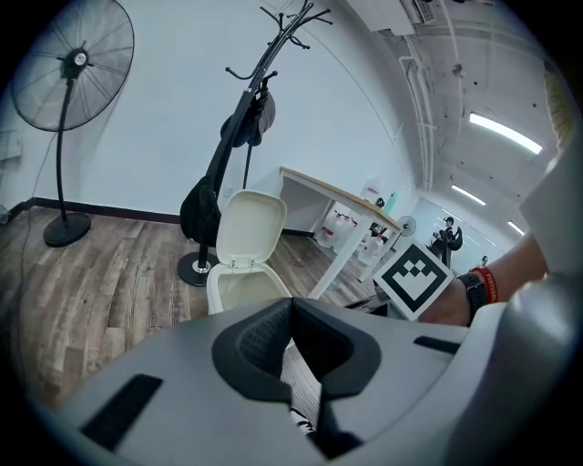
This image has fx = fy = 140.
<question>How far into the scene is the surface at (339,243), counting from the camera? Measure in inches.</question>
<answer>83.9 inches</answer>
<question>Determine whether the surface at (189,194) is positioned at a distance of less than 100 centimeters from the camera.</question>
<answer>yes</answer>
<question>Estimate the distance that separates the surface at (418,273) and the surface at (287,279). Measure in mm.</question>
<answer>1085 millimeters</answer>
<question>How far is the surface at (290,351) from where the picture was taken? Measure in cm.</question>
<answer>64.5 centimeters</answer>
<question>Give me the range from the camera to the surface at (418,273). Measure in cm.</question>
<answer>11.7 centimeters</answer>
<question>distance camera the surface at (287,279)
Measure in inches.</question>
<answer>44.3 inches</answer>
